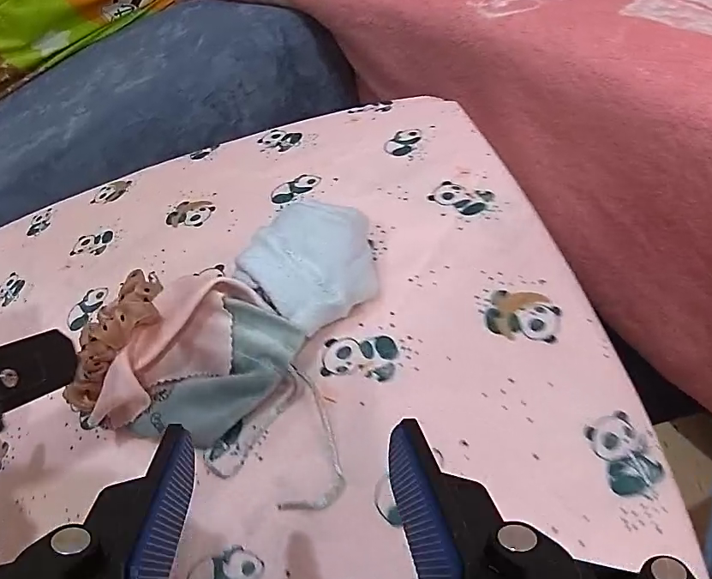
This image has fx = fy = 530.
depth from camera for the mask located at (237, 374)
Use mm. 225 millimetres
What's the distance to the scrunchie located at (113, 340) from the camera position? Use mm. 222 millimetres
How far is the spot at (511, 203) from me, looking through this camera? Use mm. 282 millimetres
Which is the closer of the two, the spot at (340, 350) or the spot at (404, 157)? the spot at (340, 350)
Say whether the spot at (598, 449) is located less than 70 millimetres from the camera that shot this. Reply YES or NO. NO
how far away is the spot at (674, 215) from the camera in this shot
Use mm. 310 millimetres
